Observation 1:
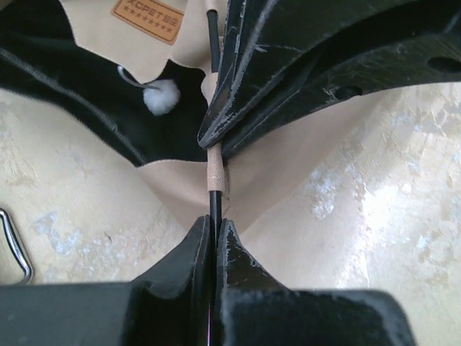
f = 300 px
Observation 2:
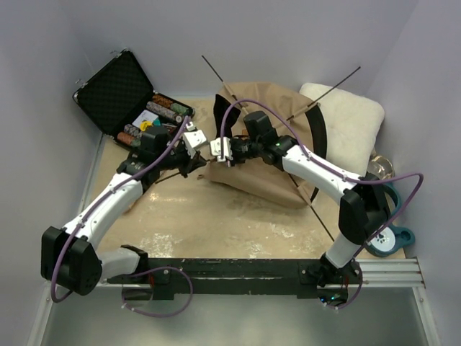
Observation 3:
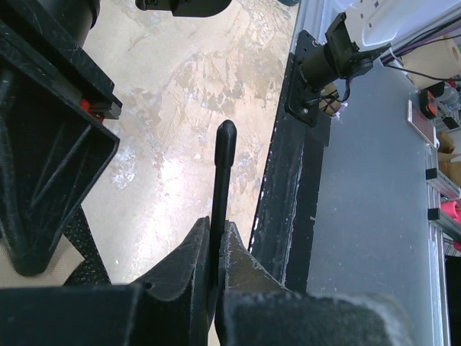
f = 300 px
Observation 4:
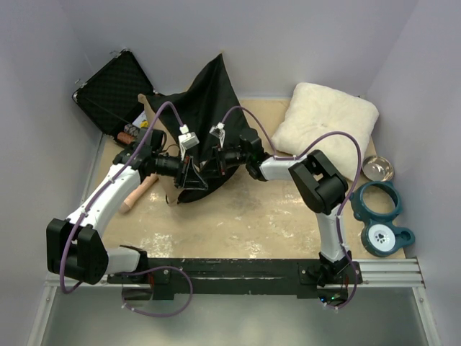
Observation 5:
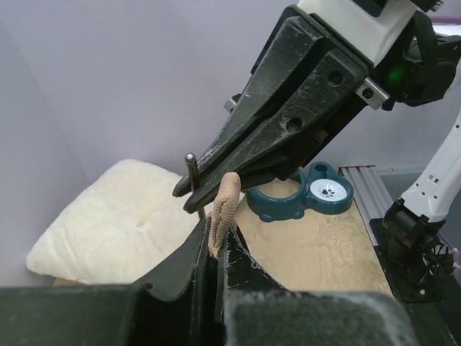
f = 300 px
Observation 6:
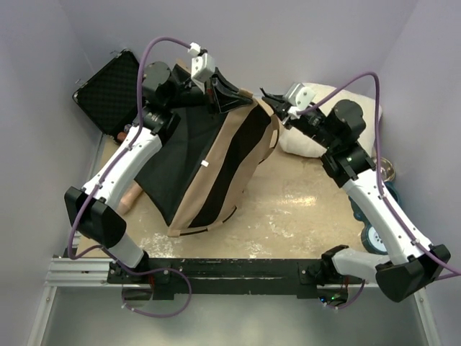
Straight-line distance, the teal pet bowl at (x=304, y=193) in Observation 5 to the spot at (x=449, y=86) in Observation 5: forty-seven centimetres.
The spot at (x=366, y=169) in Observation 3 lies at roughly sixty centimetres from the camera.
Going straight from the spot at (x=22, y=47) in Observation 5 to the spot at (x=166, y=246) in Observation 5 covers fifty-four centimetres.
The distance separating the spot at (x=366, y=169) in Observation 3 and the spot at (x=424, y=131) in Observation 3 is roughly thirty-three centimetres.
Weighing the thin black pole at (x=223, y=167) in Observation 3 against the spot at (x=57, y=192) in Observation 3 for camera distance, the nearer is the thin black pole at (x=223, y=167) in Observation 3.
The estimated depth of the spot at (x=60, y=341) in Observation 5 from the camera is three centimetres.
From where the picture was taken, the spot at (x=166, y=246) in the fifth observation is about fifty-eight centimetres away.
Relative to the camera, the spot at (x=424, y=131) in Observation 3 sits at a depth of seventy-nine centimetres.
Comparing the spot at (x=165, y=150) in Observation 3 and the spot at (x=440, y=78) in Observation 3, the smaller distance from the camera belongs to the spot at (x=165, y=150) in Observation 3.
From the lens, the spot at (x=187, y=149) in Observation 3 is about thirty-seven centimetres away.
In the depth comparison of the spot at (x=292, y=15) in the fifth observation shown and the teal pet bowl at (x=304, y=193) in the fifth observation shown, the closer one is the spot at (x=292, y=15) in the fifth observation shown.
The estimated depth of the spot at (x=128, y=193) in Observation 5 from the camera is seventy centimetres.
